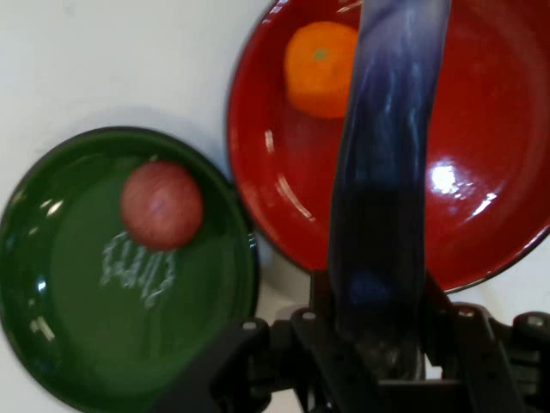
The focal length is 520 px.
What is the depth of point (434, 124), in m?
0.38
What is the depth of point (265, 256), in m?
0.40
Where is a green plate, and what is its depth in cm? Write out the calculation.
Position in the image: (106, 316)
Endpoints: (16, 353), (218, 171)
Size in pixels = sqrt((218 - 16)^2 + (353 - 171)^2) = 272 px
True size: about 22.3 cm
Depth = focal length * true size / size in pixels = 520 * 22.3 / 272 = 42.6 cm
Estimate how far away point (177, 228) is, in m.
0.37
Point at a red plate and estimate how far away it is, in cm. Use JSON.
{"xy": [487, 176], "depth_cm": 36.9}
